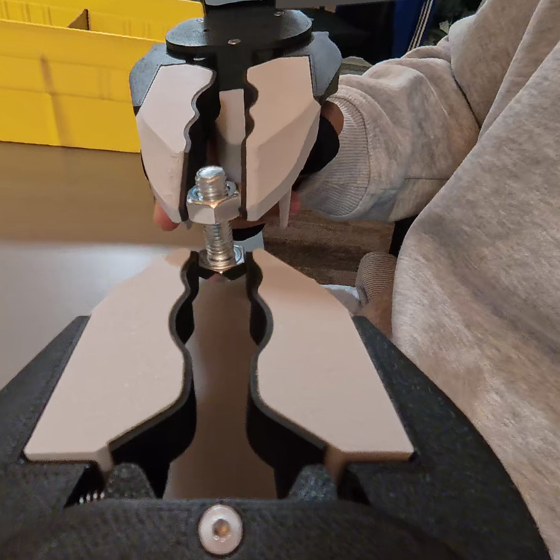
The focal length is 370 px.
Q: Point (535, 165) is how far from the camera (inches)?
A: About 8.2 inches.
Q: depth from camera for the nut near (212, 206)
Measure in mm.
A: 110 millimetres, roughly.
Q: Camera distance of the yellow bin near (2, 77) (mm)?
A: Approximately 270 millimetres.
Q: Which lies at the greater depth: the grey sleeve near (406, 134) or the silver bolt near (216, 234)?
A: That's the grey sleeve.
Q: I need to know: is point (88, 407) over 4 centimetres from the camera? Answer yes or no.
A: Yes
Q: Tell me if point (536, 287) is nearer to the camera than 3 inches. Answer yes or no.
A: No
